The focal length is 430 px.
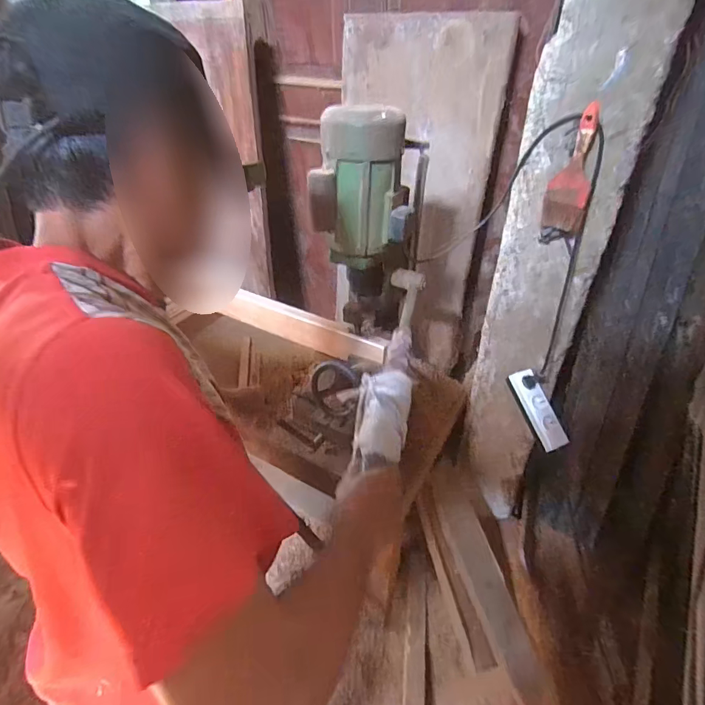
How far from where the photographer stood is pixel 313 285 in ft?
5.606

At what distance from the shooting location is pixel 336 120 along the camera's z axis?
67.1 cm

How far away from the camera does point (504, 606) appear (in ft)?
3.964

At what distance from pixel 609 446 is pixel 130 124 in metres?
1.463

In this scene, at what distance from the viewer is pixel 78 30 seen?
31.8 centimetres

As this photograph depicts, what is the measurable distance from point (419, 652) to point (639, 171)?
1.312 meters

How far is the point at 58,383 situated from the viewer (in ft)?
0.913

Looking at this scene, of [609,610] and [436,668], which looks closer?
[436,668]

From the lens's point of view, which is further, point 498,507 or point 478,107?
point 498,507

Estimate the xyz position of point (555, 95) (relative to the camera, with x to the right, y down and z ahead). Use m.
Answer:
(0.343, -0.436, 0.728)

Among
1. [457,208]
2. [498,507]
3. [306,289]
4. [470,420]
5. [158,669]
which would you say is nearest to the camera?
[158,669]

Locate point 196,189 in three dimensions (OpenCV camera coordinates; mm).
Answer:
(-158, -165, 436)

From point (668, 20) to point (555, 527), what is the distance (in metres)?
1.409

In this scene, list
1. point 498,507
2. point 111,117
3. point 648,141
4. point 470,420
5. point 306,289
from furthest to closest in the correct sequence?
point 306,289
point 498,507
point 470,420
point 648,141
point 111,117

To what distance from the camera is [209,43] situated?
3.760 feet

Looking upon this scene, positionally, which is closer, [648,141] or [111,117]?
[111,117]

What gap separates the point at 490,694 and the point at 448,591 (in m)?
0.766

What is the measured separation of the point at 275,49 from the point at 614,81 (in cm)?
95.1

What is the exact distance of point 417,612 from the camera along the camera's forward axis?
48.10 inches

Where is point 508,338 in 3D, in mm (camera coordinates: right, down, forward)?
(375, -34, 1030)

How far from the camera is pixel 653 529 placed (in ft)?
4.206

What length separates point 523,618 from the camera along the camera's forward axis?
127.8 cm

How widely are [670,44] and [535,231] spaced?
0.326 meters
